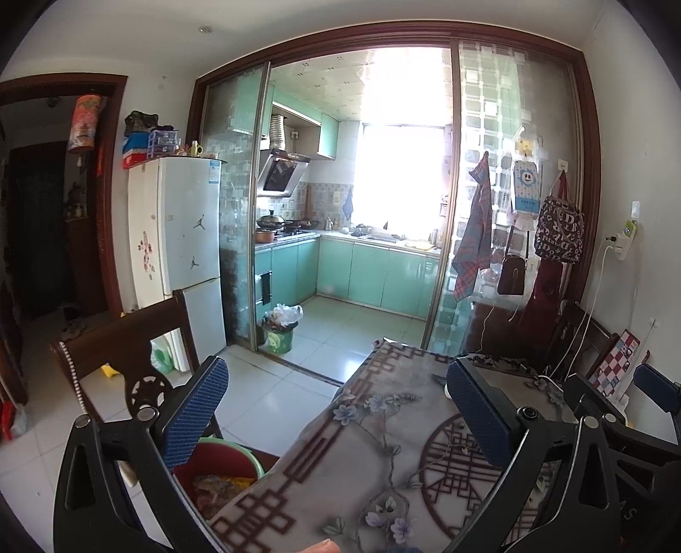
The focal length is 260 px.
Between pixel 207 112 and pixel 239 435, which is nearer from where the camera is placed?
pixel 239 435

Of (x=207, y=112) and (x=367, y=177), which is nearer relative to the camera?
(x=207, y=112)

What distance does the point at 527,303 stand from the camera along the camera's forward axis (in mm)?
1017

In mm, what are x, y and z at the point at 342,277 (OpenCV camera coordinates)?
(75, -30, 3004)

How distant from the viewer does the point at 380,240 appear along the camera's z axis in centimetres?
280.8

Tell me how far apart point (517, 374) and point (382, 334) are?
1732 mm

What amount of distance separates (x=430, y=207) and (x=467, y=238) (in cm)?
201.6

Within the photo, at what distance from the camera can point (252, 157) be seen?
155.4 cm

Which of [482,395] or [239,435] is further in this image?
[239,435]

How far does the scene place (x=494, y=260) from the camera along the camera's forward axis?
41.76 inches

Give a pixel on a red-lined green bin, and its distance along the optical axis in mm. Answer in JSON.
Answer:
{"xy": [232, 460], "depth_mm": 486}

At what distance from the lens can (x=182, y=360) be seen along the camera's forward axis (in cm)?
153.0

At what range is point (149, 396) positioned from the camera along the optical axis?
503 millimetres

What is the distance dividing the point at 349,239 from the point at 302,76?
1.76 metres

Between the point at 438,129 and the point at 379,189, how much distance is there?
3.600ft

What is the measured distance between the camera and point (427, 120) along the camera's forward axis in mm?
2478

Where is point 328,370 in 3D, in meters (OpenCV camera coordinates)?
(-0.051, 0.653, 1.817)

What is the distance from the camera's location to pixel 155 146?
1.19m
